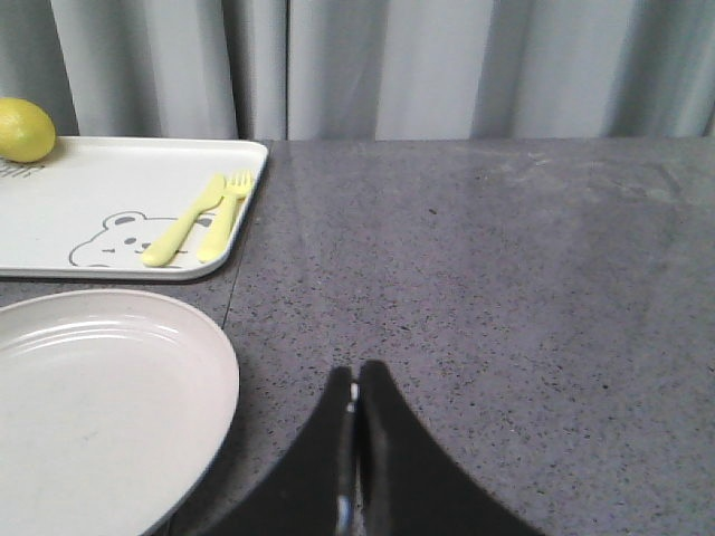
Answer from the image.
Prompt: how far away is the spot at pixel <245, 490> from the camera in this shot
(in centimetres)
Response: That's 27.5 cm.

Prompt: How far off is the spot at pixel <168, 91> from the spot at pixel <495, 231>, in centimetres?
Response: I'd say 42.8 cm.

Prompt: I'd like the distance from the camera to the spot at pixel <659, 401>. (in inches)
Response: The camera is 12.9 in from the spot at pixel <659, 401>.

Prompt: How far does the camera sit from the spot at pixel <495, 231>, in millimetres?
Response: That's 502 mm.

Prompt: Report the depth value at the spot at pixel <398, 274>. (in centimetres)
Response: Approximately 43.9 cm.

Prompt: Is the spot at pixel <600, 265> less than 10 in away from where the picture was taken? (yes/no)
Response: No

